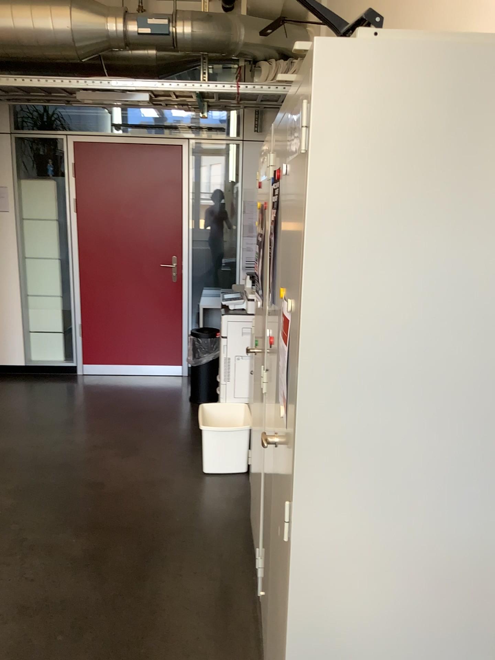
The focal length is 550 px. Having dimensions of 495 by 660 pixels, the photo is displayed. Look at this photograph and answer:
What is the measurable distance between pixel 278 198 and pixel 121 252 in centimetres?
349

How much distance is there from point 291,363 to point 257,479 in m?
1.24

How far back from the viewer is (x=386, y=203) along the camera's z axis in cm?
101

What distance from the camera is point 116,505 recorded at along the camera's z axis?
297cm

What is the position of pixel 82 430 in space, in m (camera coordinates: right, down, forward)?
(-1.17, 0.77, 3.91)

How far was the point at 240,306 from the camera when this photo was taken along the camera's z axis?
3.25 m

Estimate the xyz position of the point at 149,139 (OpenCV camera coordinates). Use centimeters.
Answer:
(-85, -160, 478)

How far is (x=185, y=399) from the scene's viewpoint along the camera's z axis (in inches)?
178

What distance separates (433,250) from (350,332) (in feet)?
0.71

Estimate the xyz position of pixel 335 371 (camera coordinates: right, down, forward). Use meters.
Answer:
(0.17, 0.10, 1.08)

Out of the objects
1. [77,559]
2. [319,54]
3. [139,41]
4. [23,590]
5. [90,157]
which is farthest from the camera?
[90,157]

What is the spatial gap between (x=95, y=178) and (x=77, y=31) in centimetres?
152

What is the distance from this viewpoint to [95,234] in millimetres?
4902

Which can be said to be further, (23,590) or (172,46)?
(172,46)

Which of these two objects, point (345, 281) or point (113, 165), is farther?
point (113, 165)

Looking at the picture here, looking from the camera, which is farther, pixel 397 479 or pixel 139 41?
pixel 139 41

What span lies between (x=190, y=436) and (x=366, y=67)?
10.6ft

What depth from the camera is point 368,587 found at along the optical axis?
1.17 meters

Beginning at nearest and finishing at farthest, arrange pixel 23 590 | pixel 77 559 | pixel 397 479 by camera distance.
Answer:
pixel 397 479 → pixel 23 590 → pixel 77 559

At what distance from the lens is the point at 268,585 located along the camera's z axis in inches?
85.5

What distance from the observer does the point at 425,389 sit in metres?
1.09

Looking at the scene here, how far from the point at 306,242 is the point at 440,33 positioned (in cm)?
46

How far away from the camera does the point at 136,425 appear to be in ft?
13.2
